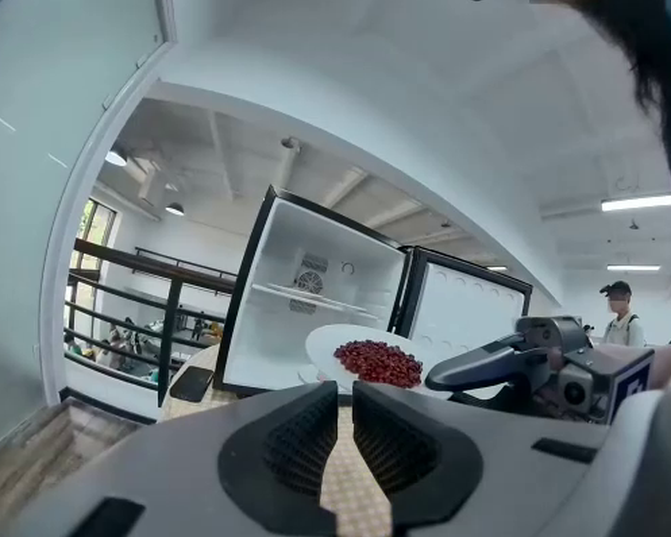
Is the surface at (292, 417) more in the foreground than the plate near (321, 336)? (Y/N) Y.
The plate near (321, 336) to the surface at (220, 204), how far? I get 6019 mm.
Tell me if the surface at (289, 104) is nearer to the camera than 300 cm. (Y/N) Y.
